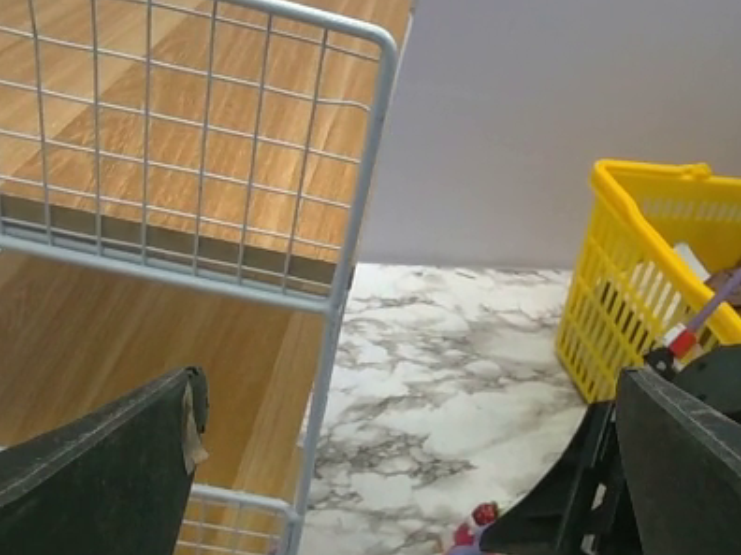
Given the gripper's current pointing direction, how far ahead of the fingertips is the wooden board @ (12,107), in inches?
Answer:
4.1 inches
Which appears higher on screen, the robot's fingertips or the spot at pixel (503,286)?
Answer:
the spot at pixel (503,286)
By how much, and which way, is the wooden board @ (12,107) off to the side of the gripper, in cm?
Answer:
left 12.4 centimeters
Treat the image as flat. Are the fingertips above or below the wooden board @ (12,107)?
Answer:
below
